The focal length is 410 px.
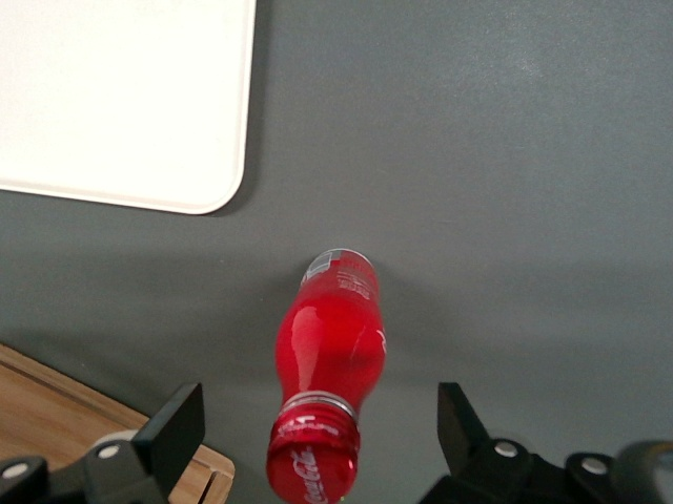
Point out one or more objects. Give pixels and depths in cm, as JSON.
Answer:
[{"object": "bottle", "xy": [328, 348], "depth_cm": 15.8}]

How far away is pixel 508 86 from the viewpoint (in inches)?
10.25

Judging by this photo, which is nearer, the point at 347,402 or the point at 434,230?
the point at 347,402

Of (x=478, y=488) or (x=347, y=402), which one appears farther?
(x=347, y=402)

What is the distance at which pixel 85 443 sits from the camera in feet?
0.883

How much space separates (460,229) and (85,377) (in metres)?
0.305

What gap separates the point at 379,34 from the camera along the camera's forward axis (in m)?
0.255

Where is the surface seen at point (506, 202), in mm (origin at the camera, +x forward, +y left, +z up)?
(276, -113, 35)

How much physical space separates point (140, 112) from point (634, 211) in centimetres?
34.2

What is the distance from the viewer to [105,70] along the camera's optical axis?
263 millimetres

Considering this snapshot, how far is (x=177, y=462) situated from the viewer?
119 millimetres

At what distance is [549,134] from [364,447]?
10.55 inches

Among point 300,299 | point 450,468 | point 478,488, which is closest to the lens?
point 478,488

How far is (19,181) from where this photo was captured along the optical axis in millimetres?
279

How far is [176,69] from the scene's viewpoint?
261 mm

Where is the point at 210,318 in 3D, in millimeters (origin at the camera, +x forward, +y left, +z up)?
(299, 97, -49)

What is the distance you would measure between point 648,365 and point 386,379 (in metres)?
0.196

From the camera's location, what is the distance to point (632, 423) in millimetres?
312
